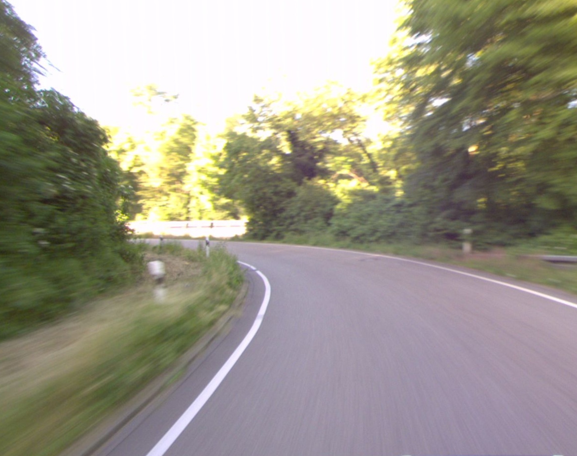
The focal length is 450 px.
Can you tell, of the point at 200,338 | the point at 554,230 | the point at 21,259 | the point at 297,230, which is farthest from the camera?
the point at 297,230

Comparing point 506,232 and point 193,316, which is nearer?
point 193,316

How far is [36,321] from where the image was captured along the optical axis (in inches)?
406

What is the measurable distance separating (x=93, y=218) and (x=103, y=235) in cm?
77

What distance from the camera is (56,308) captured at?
1178cm

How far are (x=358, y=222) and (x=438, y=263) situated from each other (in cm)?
1056

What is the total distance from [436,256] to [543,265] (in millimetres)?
5632

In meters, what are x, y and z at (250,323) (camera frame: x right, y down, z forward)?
(-0.54, 1.75, 8.66)

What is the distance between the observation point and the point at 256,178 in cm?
3665

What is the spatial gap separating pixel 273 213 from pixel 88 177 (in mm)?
21966

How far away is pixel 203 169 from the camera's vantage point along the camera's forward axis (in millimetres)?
86075

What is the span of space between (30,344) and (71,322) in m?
1.86

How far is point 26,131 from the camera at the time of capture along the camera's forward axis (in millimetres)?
14385

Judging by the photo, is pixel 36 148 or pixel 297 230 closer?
pixel 36 148

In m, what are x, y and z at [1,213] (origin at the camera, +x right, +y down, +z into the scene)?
(-5.36, -0.28, 10.80)

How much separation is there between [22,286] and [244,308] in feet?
13.7

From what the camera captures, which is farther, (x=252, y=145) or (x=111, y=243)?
(x=252, y=145)

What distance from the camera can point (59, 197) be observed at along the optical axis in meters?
14.3

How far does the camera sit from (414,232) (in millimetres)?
20076

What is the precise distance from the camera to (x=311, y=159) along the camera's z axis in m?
44.0

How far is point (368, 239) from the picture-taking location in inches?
892

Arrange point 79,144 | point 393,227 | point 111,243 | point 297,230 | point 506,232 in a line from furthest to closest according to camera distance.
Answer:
point 297,230
point 393,227
point 111,243
point 79,144
point 506,232

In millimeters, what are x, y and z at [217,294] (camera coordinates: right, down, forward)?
(-1236, 1330, 9695)
